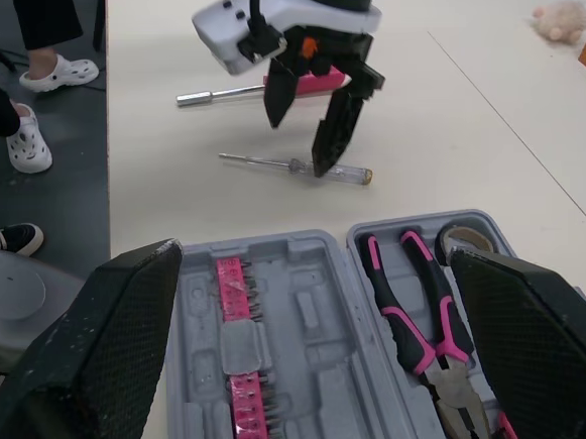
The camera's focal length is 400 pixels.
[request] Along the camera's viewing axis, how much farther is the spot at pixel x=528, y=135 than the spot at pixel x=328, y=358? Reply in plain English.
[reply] 16.4 cm more distance.
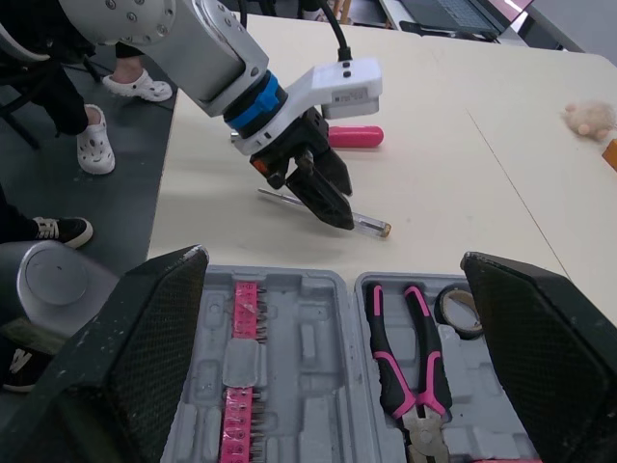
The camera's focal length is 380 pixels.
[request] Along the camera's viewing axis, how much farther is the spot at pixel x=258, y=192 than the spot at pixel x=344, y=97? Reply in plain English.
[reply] 10.2 cm more distance.
